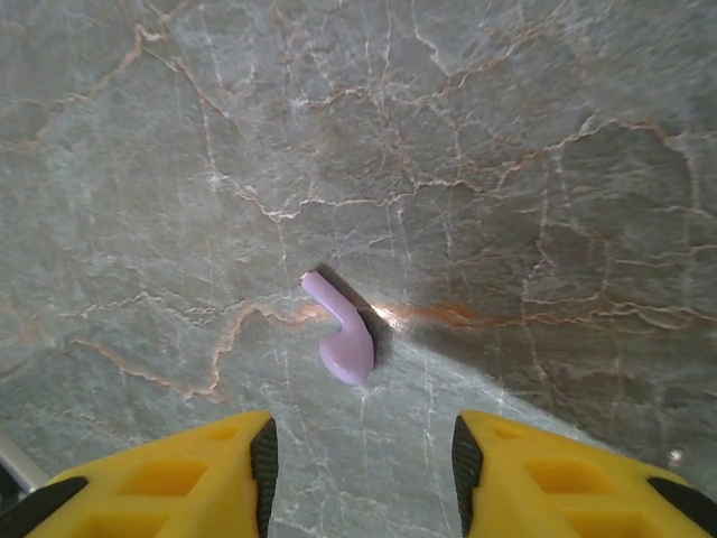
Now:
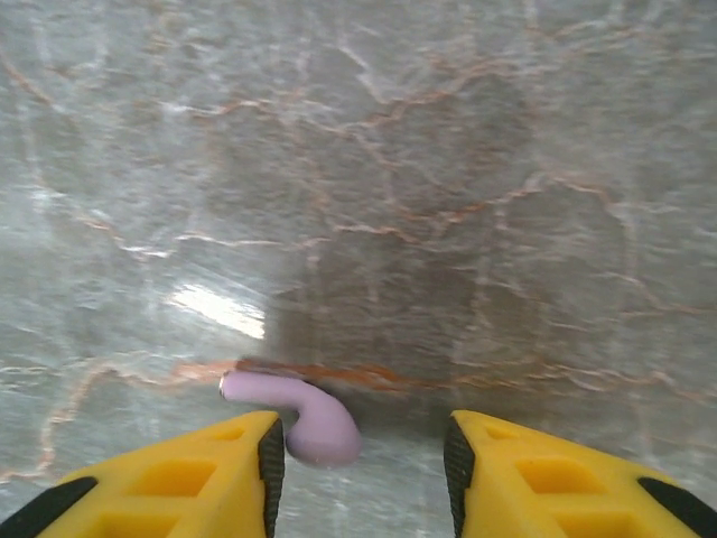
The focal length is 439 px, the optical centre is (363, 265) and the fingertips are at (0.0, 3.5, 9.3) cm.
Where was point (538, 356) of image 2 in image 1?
[605, 293]
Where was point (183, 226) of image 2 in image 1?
[304, 193]
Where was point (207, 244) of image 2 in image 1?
[321, 206]
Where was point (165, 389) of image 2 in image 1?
[292, 325]
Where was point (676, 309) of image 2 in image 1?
out of view
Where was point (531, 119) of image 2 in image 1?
[580, 69]
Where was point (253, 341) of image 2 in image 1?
[355, 284]
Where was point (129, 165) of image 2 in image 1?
[269, 149]
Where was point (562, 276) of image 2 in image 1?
[623, 212]
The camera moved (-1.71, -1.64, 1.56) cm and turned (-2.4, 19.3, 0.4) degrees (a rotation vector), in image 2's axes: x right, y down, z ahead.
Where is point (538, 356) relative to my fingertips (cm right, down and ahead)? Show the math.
Match in image 1: (605, 293)
Lens distortion: small
Without the rotation = (605, 293) rotated by (2.4, -19.3, -0.4) degrees = (437, 271)
Disparity in x = 437 − 538 = -101 px
Pixels from centre = 437 − 363 = 74 px
Depth = (focal length × move right − pixels from centre × move ahead) ÷ disparity = (439 × (-1.71) − 74 × 1.56) ÷ (-101) = (-750.69 − 115.44) ÷ (-101) = -866.13 ÷ (-101) = 8.6 cm
Right of the camera = (x − centre x) × depth ÷ focal length = (538 − 363) × 8.6 ÷ 439 = 3.4 cm
Down from the camera = (y − centre y) × depth ÷ focal length = (356 − 265) × 8.6 ÷ 439 = 1.8 cm
From the fingertips = (right, down, depth) − fingertips = (3.4, 1.8, 8.6) − (0.0, 3.5, 9.3) = (3.4, -1.7, -0.7) cm
Between the fingers? no
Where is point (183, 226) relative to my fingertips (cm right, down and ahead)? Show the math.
Match in image 1: (304, 193)
Lens distortion: small
Without the rotation = (304, 193) rotated by (2.4, -19.3, -0.4) degrees = (138, 166)
Disparity in y = 166 − 226 = -60 px
Pixels from centre = 166 − 265 = -99 px
Depth = (focal length × move down − pixels from centre × move ahead) ÷ disparity = (439 × (-1.64) − (-99) × 1.56) ÷ (-60) = (-719.96 − (-154.44)) ÷ (-60) = -565.52 ÷ (-60) = 9.4 cm
Right of the camera = (x − centre x) × depth ÷ focal length = (183 − 363) × 9.4 ÷ 439 = -3.9 cm
Down from the camera = (y − centre y) × depth ÷ focal length = (226 − 265) × 9.4 ÷ 439 = -0.8 cm
From the fingertips = (right, down, depth) − fingertips = (-3.9, -0.8, 9.4) − (0.0, 3.5, 9.3) = (-3.9, -4.3, 0.1) cm
Between the fingers? no
